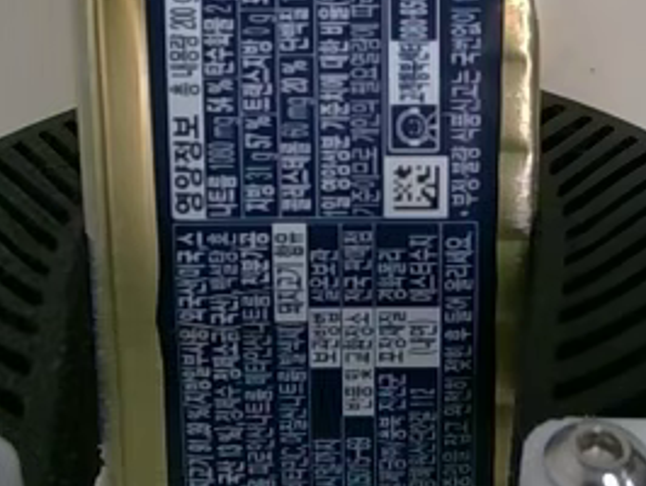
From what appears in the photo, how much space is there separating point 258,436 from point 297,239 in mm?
23

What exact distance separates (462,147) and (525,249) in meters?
0.013

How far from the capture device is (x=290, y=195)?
0.328ft

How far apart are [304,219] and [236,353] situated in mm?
17

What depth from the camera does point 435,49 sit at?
95 mm

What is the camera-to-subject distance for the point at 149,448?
0.109 m

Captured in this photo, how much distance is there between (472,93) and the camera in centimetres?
9.7

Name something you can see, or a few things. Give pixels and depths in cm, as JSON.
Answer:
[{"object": "can", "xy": [326, 263], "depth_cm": 10.2}]

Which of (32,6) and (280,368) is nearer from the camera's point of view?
(280,368)

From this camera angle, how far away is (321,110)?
0.097 metres

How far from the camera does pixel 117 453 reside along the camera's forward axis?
4.26 inches

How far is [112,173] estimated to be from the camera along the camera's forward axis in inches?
3.93

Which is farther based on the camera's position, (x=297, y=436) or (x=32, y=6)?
(x=32, y=6)

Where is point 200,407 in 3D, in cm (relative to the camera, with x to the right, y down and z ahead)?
(-1.3, 1.7, 10.7)

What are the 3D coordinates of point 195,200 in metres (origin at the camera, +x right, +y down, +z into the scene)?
(-0.013, -0.005, 0.100)

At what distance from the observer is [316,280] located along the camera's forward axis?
10.3 centimetres

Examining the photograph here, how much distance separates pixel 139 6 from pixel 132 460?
4.9cm

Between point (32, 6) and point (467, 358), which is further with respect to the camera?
point (32, 6)
